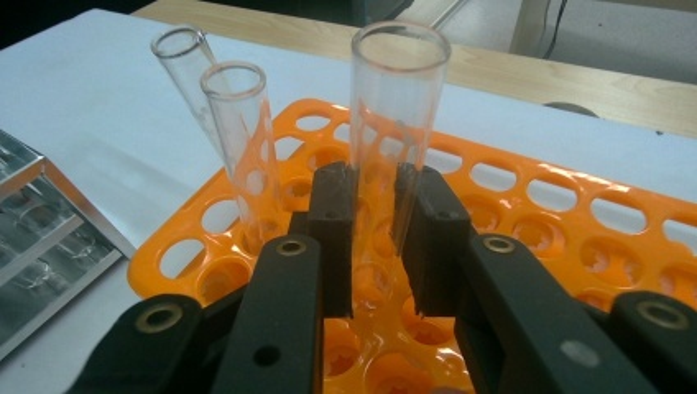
Range to the spot at (413, 334)? [inches] Leave out the unit. Answer: 4.3
From the camera, how far is the spot at (489, 43)? [inches] Leave out the unit. Answer: 63.8
What's the z-distance of the spot at (119, 110) from the camera? [inches] Leave out the unit. Answer: 11.5
Please identify which of the spot at (183, 32) and the spot at (313, 23) is nearest the camera. Answer: spot at (183, 32)
